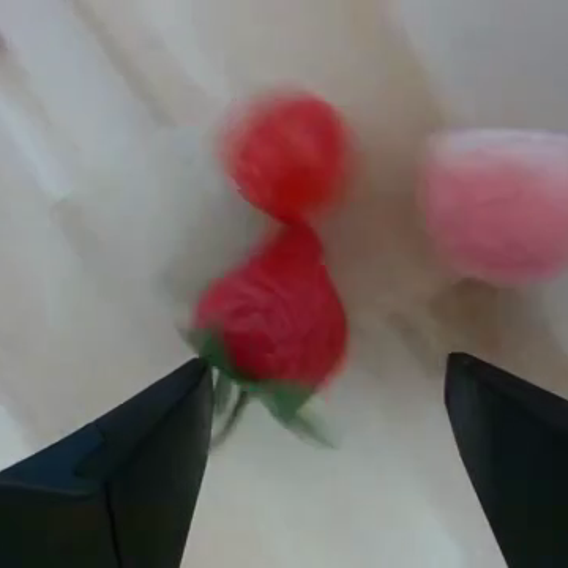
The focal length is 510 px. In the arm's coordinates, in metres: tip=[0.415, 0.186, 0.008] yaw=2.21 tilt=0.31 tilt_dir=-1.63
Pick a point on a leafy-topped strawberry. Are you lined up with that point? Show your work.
Leafy-topped strawberry: pixel (269, 316)
Going straight down, the gripper lands at: (326, 378)
Error right in the image ≈ -0.009 m
Error up in the image ≈ 0.016 m
Image right, in the arm's axes = (cos(yaw), sin(yaw)) = (cos(2.21), sin(2.21)) = (-0.597, 0.803)
Image up, in the arm's axes = (-sin(yaw), cos(yaw)) = (-0.803, -0.597)
Move = error right · image right + error up · image up = -0.009 · (-0.597, 0.803) + 0.016 · (-0.803, -0.597) = (-0.007, -0.017) m
Goal = tip + move = (0.415, 0.186) + (-0.007, -0.017) = (0.408, 0.169) m
Length of the move = √((-0.007)² + (-0.017)²) = 0.018 m
Lined up (within 0.02 m)? 0.018 < 0.02, so yes
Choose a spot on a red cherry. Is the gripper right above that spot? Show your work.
Red cherry: pixel (286, 133)
Going straight down, the gripper lands at: (326, 378)
Error right in the image ≈ -0.007 m
Error up in the image ≈ 0.050 m
Image right, in the arm's axes = (cos(yaw), sin(yaw)) = (cos(2.21), sin(2.21)) = (-0.597, 0.803)
Image up, in the arm's axes = (-sin(yaw), cos(yaw)) = (-0.803, -0.597)
Move = error right · image right + error up · image up = -0.007 · (-0.597, 0.803) + 0.050 · (-0.803, -0.597) = (-0.036, -0.035) m
Goal = tip + move = (0.415, 0.186) + (-0.036, -0.035) = (0.379, 0.151) m
Length of the move = √((-0.036)² + (-0.035)²) = 0.050 m
Lined up (within 0.02 m)? 0.050 ≥ 0.02, so no
